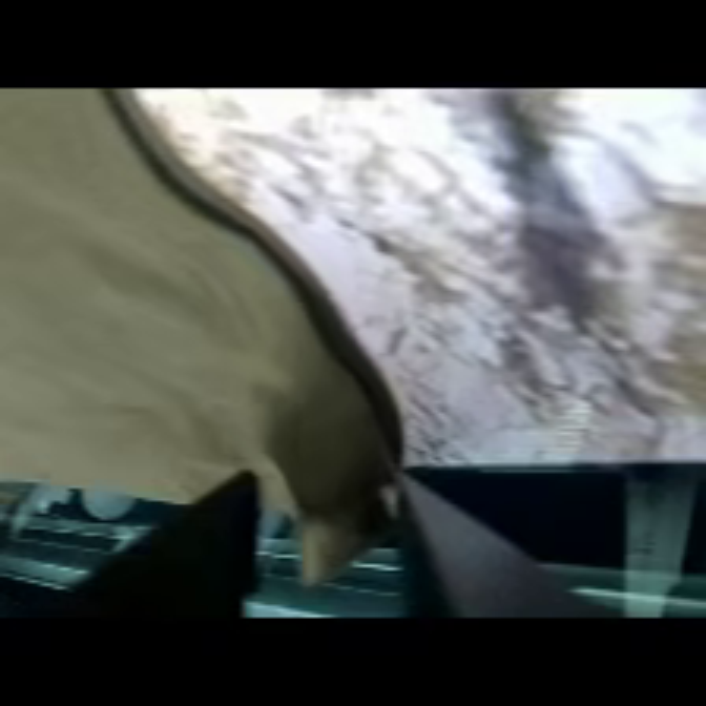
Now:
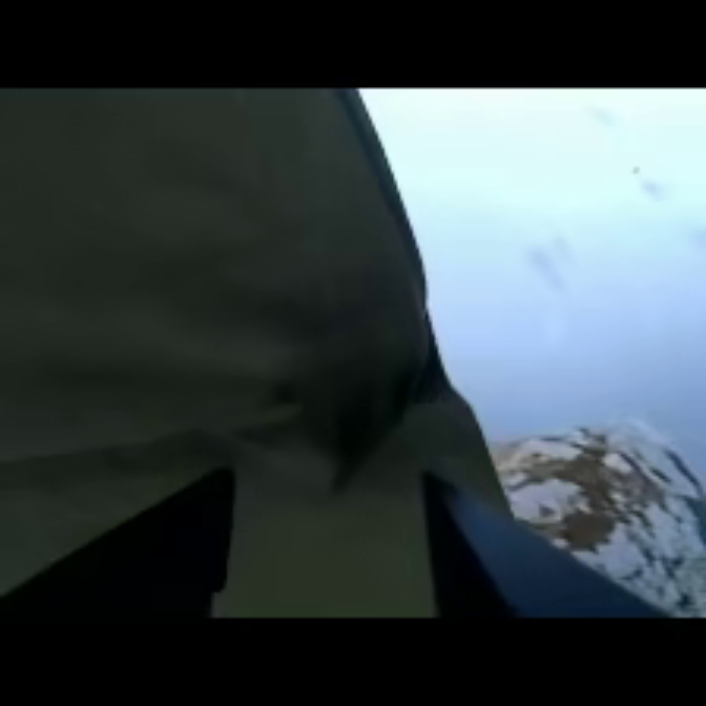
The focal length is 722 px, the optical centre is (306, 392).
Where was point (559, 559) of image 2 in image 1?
on the gripper
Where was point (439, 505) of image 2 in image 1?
on the gripper
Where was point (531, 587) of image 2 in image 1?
on the gripper
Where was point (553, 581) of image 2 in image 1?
on the gripper
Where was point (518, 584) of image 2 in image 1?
on the gripper
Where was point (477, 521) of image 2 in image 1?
on the gripper
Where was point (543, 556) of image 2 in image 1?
on the gripper
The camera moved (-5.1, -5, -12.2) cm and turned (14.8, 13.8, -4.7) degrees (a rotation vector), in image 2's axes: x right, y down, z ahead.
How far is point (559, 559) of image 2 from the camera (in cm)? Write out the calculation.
Same point in image 1: it moves with the camera, so can't triangulate
Estimated depth ~ 11.8 cm
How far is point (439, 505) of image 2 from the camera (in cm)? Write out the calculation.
Same point in image 1: it moves with the camera, so can't triangulate
Estimated depth ~ 14.8 cm
